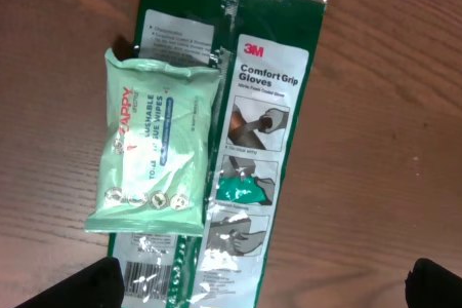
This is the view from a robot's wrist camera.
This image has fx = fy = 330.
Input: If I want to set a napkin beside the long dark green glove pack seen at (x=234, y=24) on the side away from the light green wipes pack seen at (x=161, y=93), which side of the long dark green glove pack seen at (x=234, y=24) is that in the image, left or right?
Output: Right.
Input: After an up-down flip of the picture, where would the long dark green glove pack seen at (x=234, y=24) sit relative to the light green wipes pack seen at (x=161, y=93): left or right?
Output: Right.
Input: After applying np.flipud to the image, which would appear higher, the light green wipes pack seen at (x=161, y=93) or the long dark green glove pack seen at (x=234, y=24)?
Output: The light green wipes pack.
